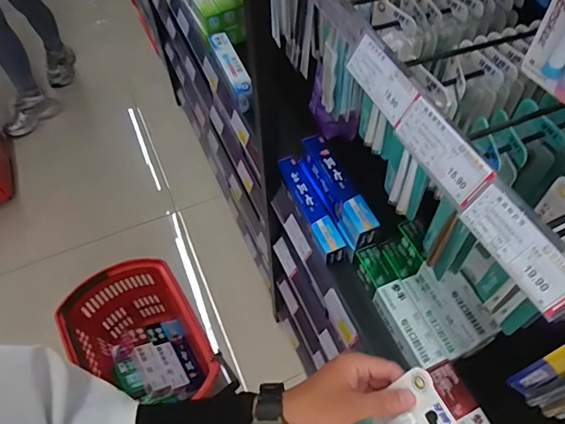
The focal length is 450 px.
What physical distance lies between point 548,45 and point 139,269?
122.6 cm

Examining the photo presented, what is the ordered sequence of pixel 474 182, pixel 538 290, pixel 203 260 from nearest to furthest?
pixel 538 290
pixel 474 182
pixel 203 260

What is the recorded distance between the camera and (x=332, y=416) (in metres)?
0.404

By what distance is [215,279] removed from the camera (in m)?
2.051

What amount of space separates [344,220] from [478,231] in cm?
45.1

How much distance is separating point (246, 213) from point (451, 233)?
102.9 centimetres

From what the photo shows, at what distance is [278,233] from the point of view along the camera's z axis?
1.098m

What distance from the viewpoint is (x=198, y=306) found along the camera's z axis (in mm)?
2069

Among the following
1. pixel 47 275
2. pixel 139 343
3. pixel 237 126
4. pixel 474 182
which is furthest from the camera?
pixel 47 275

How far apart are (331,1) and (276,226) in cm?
66.5

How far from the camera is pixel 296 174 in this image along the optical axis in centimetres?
89.1

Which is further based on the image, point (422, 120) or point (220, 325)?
point (220, 325)

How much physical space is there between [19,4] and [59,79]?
0.375 metres

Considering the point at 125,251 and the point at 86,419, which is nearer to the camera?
the point at 86,419

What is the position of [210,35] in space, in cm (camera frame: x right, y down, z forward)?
(-18.2, -45.1, 115.5)

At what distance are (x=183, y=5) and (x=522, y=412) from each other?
1249 mm

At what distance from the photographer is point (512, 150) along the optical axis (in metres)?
0.403

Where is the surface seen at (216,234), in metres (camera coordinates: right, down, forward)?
(-0.286, 0.096, 1.964)

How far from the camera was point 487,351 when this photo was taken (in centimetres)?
71.4

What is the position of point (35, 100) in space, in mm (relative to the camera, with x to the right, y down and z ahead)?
(-1063, -482, 2005)

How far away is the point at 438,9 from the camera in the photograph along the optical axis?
52.3 centimetres

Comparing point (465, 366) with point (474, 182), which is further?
point (465, 366)

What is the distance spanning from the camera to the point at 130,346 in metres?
1.348
